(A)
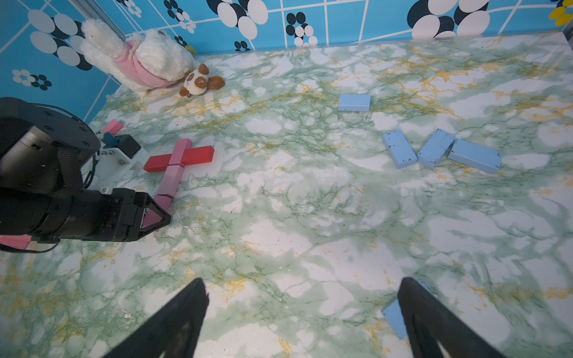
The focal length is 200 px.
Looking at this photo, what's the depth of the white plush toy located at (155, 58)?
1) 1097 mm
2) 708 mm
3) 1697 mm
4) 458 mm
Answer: 4) 458 mm
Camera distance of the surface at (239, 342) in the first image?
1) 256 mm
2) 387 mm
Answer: 1) 256 mm
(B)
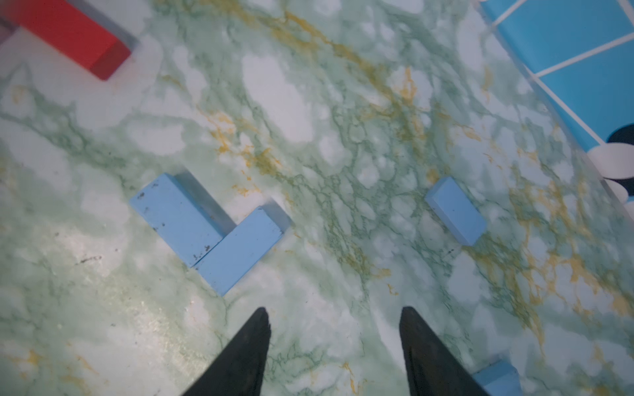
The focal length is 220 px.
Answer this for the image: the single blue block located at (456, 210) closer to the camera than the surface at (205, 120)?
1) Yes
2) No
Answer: 2) No
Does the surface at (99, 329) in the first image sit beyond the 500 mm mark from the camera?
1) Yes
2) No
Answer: 2) No
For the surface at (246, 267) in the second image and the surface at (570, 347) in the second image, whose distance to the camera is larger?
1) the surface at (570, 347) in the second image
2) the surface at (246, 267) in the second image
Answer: 1) the surface at (570, 347) in the second image
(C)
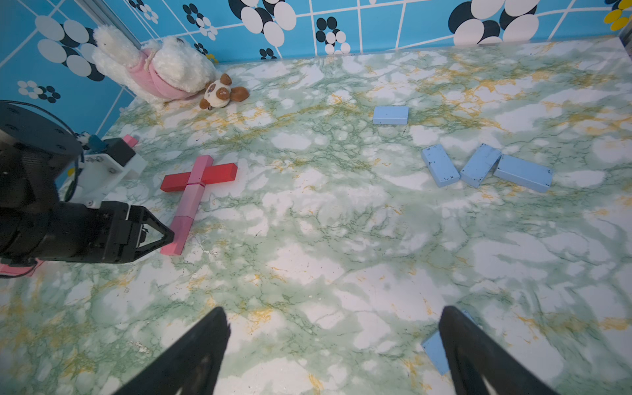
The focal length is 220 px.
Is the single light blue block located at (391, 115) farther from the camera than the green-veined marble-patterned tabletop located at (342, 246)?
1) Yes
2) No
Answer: 1) Yes
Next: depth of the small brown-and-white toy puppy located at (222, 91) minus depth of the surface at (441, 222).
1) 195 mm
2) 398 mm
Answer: 1) 195 mm
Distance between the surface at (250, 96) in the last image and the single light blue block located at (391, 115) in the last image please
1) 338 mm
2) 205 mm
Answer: 1) 338 mm
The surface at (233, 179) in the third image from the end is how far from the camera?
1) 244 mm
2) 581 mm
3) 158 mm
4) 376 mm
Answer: 4) 376 mm
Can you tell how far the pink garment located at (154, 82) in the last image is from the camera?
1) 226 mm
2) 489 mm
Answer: 2) 489 mm
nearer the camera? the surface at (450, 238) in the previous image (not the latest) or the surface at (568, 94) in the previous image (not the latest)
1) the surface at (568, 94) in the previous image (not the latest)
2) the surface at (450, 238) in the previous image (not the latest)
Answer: 2) the surface at (450, 238) in the previous image (not the latest)
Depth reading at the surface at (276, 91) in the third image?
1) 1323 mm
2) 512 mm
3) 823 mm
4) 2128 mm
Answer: 2) 512 mm
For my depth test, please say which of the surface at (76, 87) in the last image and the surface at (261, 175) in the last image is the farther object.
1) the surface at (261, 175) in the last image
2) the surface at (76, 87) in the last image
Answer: 2) the surface at (76, 87) in the last image
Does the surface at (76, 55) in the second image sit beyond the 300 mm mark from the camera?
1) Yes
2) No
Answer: 2) No
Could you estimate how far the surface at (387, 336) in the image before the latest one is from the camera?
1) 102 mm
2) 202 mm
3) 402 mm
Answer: 2) 202 mm
